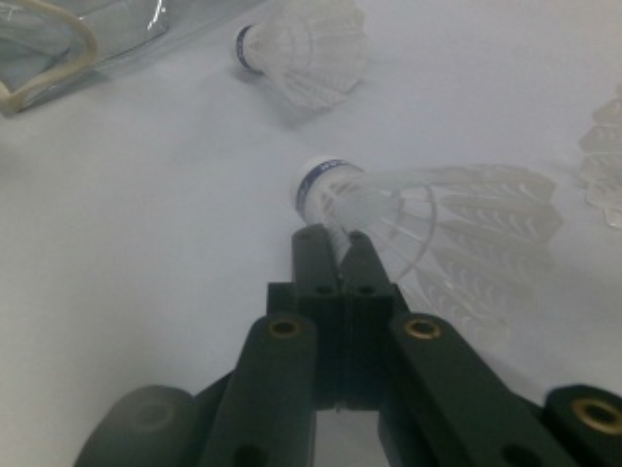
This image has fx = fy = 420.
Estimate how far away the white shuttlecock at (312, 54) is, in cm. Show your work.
True span: about 7.6 cm
Endpoints: (234, 54), (364, 54)
Apparent span = 364 - 234 = 130 px
Distance = focal length * true span / apparent span = 420 * 7.6 / 130 = 24.6 cm
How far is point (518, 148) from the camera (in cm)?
19.4
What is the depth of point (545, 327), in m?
0.139
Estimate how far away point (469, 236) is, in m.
0.128
